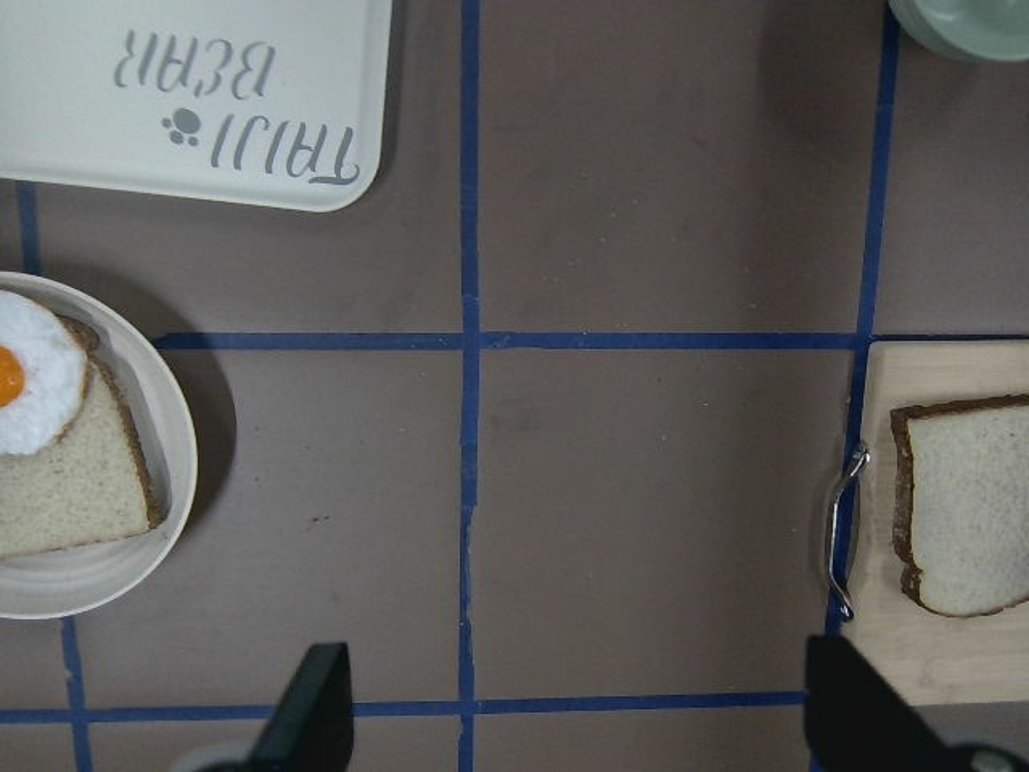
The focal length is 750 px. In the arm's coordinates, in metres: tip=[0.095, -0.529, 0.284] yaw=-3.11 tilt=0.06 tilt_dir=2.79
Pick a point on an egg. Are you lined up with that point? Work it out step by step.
Egg: pixel (40, 354)
Going straight down, the gripper lands at: (510, 417)
Error right in the picture: about -0.253 m
Error up in the picture: about 0.048 m
Picture right, in the arm's axes = (cos(yaw), sin(yaw)) = (cos(-3.11), sin(-3.11)) = (-1.000, -0.032)
Picture up, in the arm's axes = (-sin(yaw), cos(yaw)) = (0.032, -1.000)
Move = error right * picture right + error up * picture up = -0.253 * (-1.000, -0.032) + 0.048 * (0.032, -1.000) = (0.255, -0.040) m
New position = tip + move = (0.095, -0.529) + (0.255, -0.040) = (0.350, -0.569) m
Distance to move = sqrt(0.255^2 + (-0.040)^2) = 0.258 m
Lined up (within 0.02 m)? 0.258 >= 0.02, so no
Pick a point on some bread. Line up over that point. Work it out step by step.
Bread: pixel (962, 451)
Going straight down, the gripper lands at: (510, 417)
Error right in the picture: about 0.266 m
Error up in the picture: about -0.023 m
Picture right, in the arm's axes = (cos(yaw), sin(yaw)) = (cos(-3.11), sin(-3.11)) = (-1.000, -0.032)
Picture up, in the arm's axes = (-sin(yaw), cos(yaw)) = (0.032, -1.000)
Move = error right * picture right + error up * picture up = 0.266 * (-1.000, -0.032) + (-0.023) * (0.032, -1.000) = (-0.267, 0.014) m
New position = tip + move = (0.095, -0.529) + (-0.267, 0.014) = (-0.172, -0.515) m
Distance to move = sqrt((-0.267)^2 + 0.014^2) = 0.267 m
Lined up before the move (within 0.02 m)? 0.267 >= 0.02, so no
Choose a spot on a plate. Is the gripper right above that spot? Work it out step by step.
Plate: pixel (227, 100)
Going straight down, the gripper lands at: (510, 417)
Error right in the picture: about -0.149 m
Error up in the picture: about 0.182 m
Picture right, in the arm's axes = (cos(yaw), sin(yaw)) = (cos(-3.11), sin(-3.11)) = (-1.000, -0.032)
Picture up, in the arm's axes = (-sin(yaw), cos(yaw)) = (0.032, -1.000)
Move = error right * picture right + error up * picture up = -0.149 * (-1.000, -0.032) + 0.182 * (0.032, -1.000) = (0.155, -0.177) m
New position = tip + move = (0.095, -0.529) + (0.155, -0.177) = (0.250, -0.706) m
Distance to move = sqrt(0.155^2 + (-0.177)^2) = 0.235 m
Lined up (within 0.02 m)? 0.235 >= 0.02, so no
